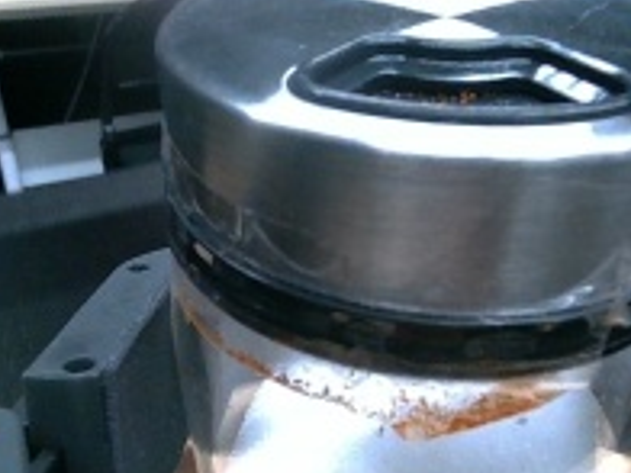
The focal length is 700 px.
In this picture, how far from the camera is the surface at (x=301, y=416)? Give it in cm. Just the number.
6.9
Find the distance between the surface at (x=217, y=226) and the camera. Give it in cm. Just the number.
6.5
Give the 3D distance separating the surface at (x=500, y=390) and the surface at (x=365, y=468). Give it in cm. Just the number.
1.6
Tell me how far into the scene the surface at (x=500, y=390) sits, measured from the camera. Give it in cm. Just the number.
6.3
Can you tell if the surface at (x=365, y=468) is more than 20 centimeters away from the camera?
Nope.
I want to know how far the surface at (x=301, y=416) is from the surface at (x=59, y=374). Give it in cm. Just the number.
2.6
